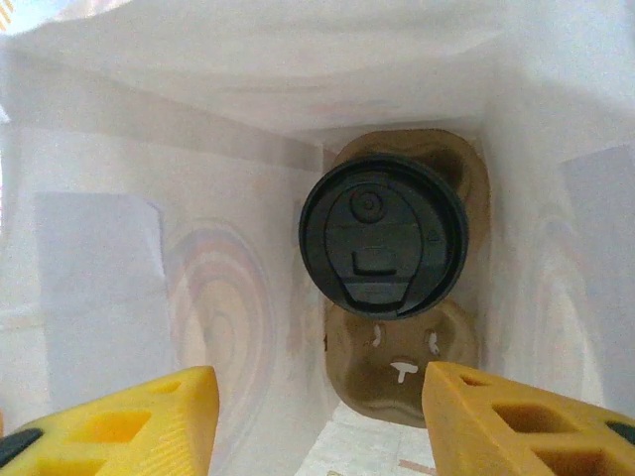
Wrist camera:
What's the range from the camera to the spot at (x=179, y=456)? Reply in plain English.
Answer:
The estimated depth of the spot at (x=179, y=456) from the camera is 6.8 cm.
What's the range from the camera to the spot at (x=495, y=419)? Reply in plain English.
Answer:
The estimated depth of the spot at (x=495, y=419) from the camera is 6.4 cm.
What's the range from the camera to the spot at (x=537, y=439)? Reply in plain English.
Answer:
The estimated depth of the spot at (x=537, y=439) from the camera is 5.9 cm.
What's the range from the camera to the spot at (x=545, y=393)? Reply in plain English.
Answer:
The estimated depth of the spot at (x=545, y=393) from the camera is 7.3 cm.
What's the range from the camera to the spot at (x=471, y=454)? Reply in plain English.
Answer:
The estimated depth of the spot at (x=471, y=454) from the camera is 6.6 cm.
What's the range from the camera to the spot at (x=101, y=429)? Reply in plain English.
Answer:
The estimated depth of the spot at (x=101, y=429) from the camera is 7.0 cm.
